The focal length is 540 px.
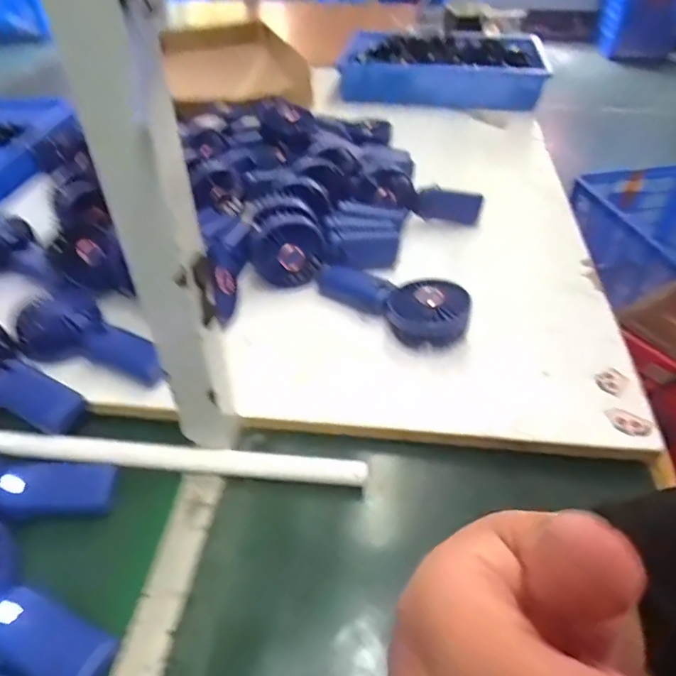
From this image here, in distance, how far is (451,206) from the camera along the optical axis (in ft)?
2.372

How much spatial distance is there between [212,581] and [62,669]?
10.9cm

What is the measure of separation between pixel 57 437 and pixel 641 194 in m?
1.903

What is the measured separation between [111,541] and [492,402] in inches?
14.06

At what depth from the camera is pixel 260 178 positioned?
0.750 meters

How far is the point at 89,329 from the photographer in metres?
0.548

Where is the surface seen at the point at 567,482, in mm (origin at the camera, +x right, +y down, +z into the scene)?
(210, 132, 492)

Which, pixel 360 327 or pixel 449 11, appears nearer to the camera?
pixel 360 327

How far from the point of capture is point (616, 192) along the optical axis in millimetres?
1735

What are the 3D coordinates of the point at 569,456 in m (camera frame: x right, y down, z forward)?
(0.211, 0.108, 0.489)

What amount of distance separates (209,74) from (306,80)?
1.187ft

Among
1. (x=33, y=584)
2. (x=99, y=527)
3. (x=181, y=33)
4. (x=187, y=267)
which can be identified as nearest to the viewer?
(x=187, y=267)

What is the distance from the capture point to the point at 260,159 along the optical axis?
819 mm

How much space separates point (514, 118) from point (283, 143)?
0.419 meters

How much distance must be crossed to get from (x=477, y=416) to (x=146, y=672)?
0.339m

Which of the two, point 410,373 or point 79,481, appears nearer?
point 79,481

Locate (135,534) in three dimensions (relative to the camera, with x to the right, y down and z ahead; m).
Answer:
(-0.167, 0.162, 0.444)

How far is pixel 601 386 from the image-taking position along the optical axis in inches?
20.95

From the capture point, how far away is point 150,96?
278 millimetres

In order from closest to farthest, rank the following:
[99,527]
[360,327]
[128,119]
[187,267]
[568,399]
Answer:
[128,119] < [187,267] < [99,527] < [568,399] < [360,327]

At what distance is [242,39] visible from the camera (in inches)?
51.08

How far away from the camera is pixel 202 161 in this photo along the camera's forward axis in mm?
752

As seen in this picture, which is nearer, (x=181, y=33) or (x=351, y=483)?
(x=351, y=483)
